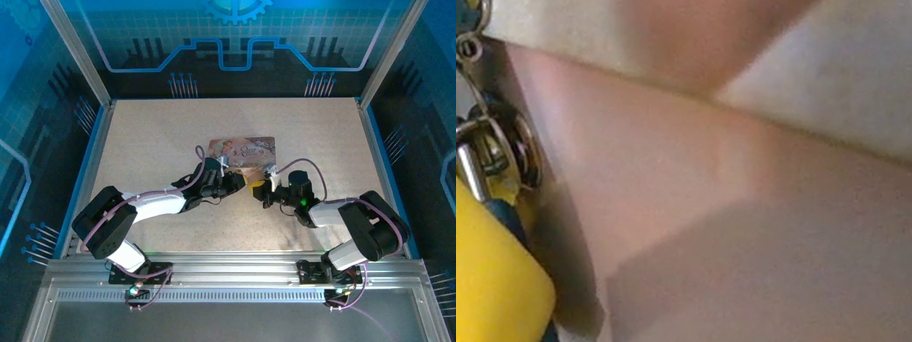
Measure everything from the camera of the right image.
Measured from the camera, the surface at (532, 66) is 8.7 cm away.
The camera is separated from the surface at (476, 206) by 7.9 cm.
Along the camera's viewing axis, the surface at (511, 274) is 8.1 cm out.
The image puts the surface at (500, 18) at a depth of 8.5 cm.
The distance between the camera and the surface at (509, 258) comes out to 8.1 cm.
The real-world distance between the surface at (509, 258) and the surface at (463, 209) is approximately 0.9 cm.
The distance separating the surface at (481, 339) and the surface at (511, 274) is roughly 0.9 cm.
